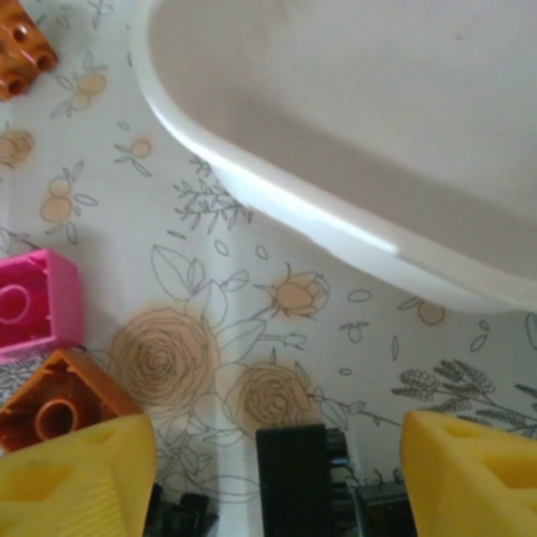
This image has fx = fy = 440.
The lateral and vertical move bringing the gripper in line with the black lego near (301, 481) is 0.006 meters right and 0.027 meters down.
